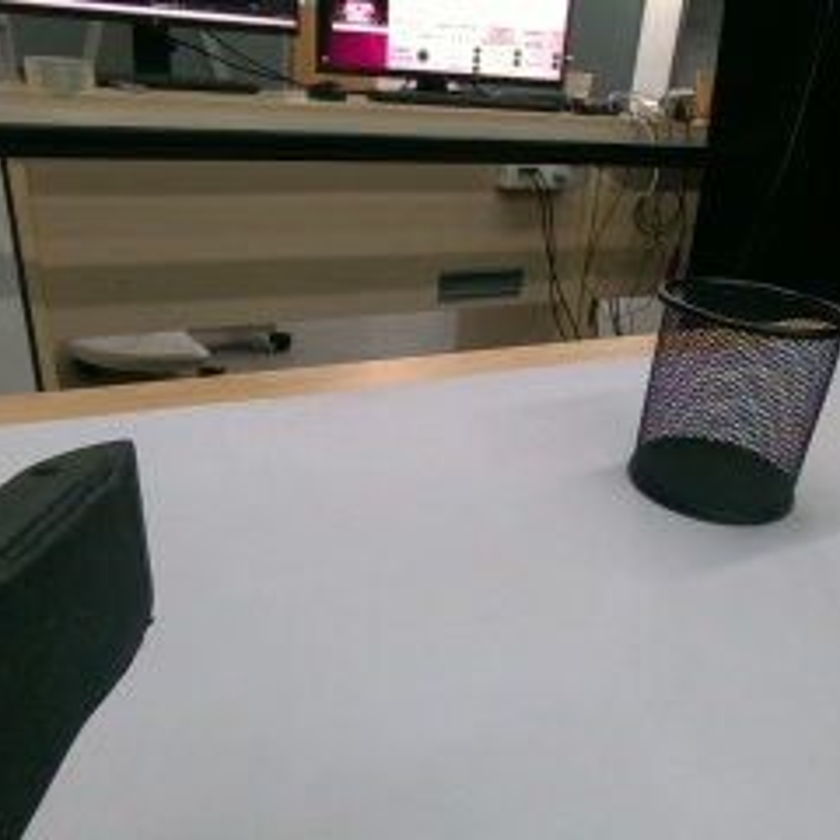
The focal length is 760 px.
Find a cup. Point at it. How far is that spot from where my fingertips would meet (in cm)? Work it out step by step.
Where the fingertips would meet: at (496, 470), depth ≈ 11.4 cm
Cup: at (754, 337), depth ≈ 32.4 cm
Forward = object depth - fingertip depth = 32.4 - 11.4 = 21.0 cm
Right of the fingertips ≈ 12.8 cm
Down from the fingertips ≈ -4.3 cm
Straight-line distance = sqrt(forward^2 + right^2 + down^2) = sqrt(21.0^2 + 12.8^2 + (-4.3)^2) = 25.0 cm
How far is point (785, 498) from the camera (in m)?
0.365
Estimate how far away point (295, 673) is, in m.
0.253
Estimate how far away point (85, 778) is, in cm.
21.2
